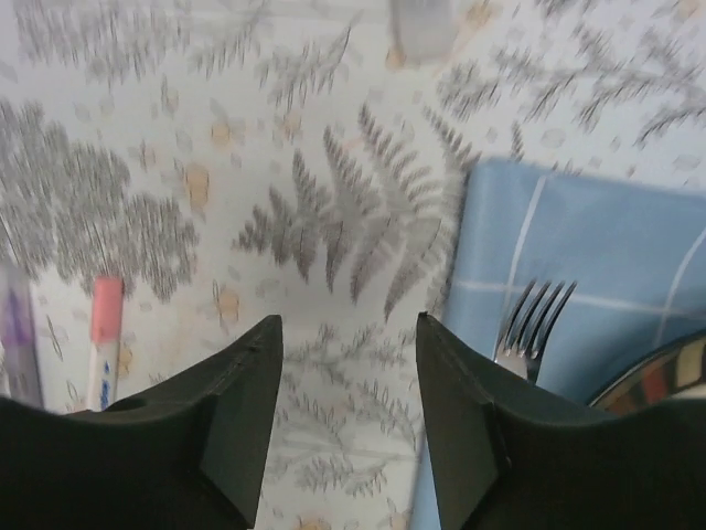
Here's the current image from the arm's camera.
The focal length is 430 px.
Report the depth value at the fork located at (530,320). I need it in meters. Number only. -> 0.210
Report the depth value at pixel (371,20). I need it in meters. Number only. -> 0.196
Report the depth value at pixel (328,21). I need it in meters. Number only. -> 0.195
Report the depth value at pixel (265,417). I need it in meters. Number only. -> 0.118
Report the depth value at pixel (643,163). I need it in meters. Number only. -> 0.207
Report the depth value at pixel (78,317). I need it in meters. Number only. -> 0.213
